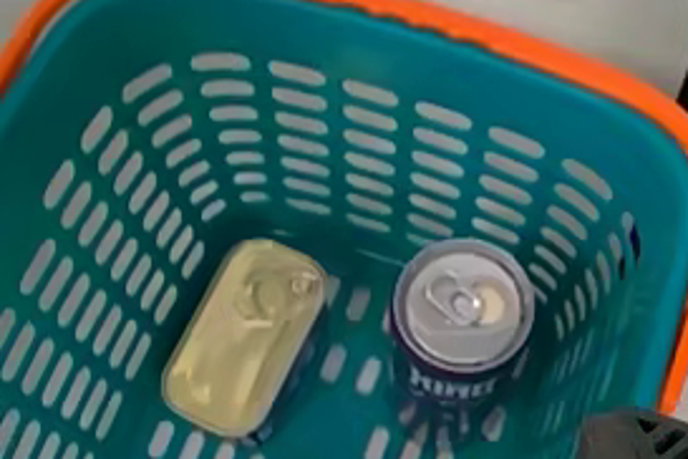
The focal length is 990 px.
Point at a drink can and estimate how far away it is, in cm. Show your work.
Position in the image: (462, 298)
Endpoints: (395, 297), (514, 362)
Apparent span = sqrt((514 - 395)^2 + (362 - 297)^2) = 136 px
True span ≈ 5.2 cm
Distance from the camera = focal length * true span / apparent span = 990 * 5.2 / 136 = 37.9 cm
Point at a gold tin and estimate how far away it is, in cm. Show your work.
Position in the image: (228, 374)
Endpoints: (200, 427), (291, 247)
Apparent span = sqrt((291 - 200)^2 + (427 - 247)^2) = 202 px
True span ≈ 10.2 cm
Distance from the camera = focal length * true span / apparent span = 990 * 10.2 / 202 = 50.0 cm
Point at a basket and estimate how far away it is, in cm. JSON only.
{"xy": [182, 107], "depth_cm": 45.6}
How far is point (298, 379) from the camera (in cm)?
51.7
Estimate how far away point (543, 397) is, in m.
0.478
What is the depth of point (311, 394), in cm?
53.2
